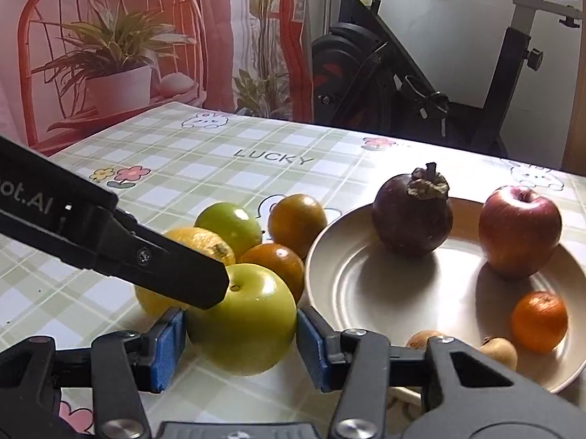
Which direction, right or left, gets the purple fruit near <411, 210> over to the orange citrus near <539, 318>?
Right
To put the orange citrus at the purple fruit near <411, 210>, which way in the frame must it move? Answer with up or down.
Up
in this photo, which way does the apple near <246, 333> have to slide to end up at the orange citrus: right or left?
Right
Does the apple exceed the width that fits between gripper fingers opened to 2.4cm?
Yep
